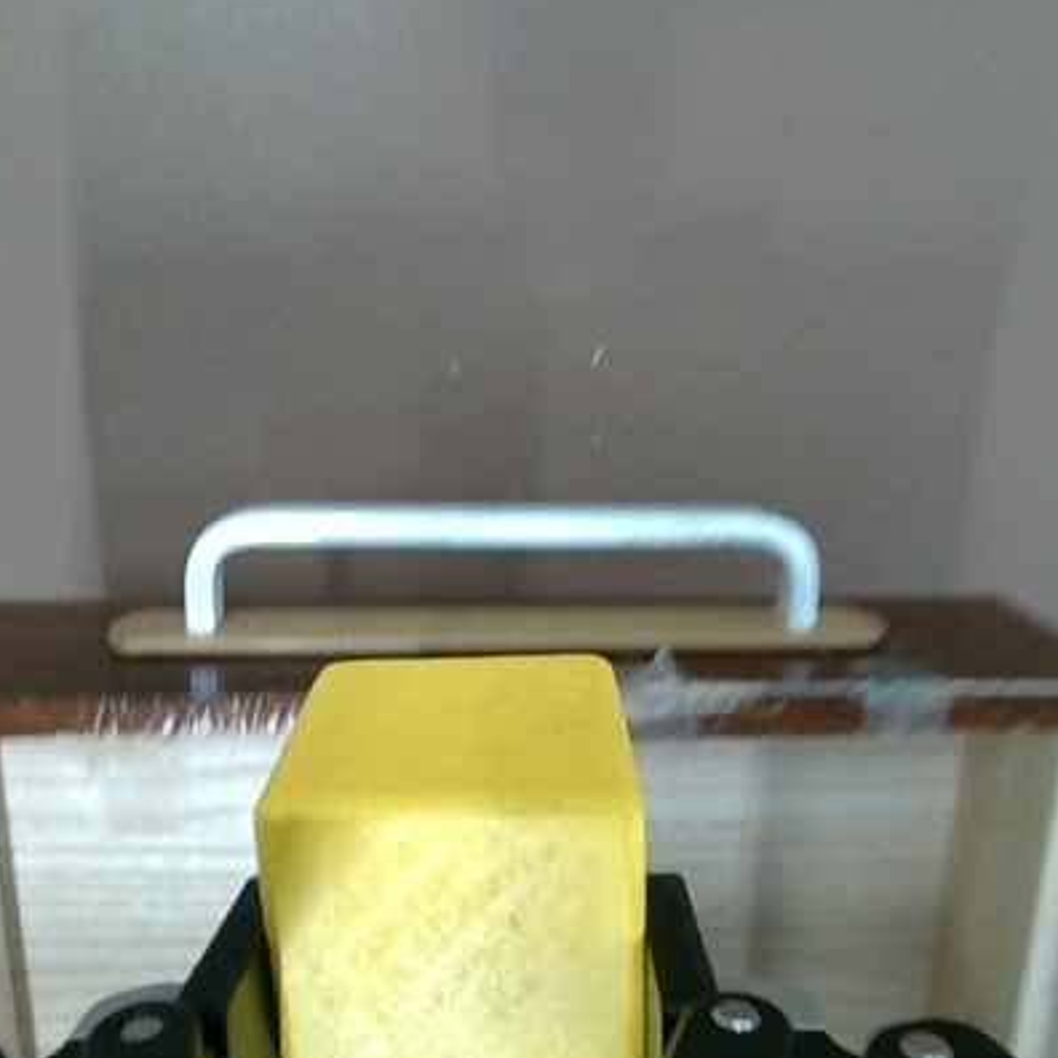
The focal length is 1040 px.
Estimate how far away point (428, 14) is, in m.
0.354
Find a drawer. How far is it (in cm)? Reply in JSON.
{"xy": [474, 629], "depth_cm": 27.3}
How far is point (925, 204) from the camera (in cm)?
39.1
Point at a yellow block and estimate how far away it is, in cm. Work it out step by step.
Pixel: (452, 885)
Endpoints: (264, 899), (645, 879)
Size in pixels = √((645 - 264)² + (899 - 879)²) = 382 px
Actual size ≈ 4.9 cm
Depth = focal length × actual size / size in pixels = 1040 × 4.9 / 382 = 13.3 cm
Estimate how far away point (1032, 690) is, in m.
0.244
